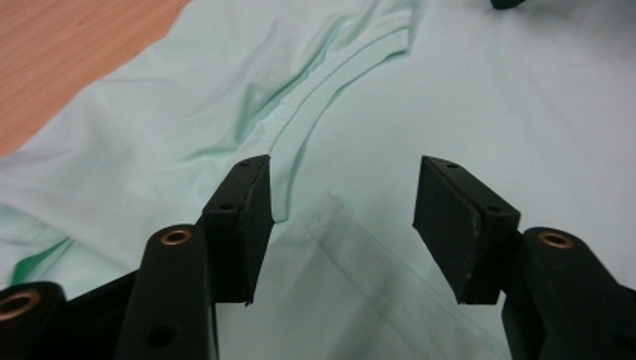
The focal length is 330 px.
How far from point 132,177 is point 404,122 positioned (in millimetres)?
138

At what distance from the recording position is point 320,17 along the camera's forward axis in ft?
0.683

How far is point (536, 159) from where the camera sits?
0.483 ft

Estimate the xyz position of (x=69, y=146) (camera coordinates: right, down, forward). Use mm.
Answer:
(-130, -18, 169)

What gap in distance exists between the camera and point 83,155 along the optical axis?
0.545 ft

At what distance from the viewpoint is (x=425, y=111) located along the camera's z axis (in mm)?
165

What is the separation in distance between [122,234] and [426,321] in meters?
0.129

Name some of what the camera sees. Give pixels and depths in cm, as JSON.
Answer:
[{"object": "ribbed neckline", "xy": [338, 83], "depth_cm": 17.9}]

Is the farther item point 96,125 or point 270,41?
point 270,41

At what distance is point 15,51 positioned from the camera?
0.720 feet

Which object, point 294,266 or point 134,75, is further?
point 134,75

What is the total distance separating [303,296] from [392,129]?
0.089 meters

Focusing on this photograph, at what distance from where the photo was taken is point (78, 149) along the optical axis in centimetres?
16.8

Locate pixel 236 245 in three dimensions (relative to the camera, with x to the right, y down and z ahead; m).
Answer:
(-0.019, 0.015, 0.077)

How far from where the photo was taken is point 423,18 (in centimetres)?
19.9

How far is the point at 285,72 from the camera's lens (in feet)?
0.612

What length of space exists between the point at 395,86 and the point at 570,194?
3.73 inches

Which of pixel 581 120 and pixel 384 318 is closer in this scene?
pixel 384 318
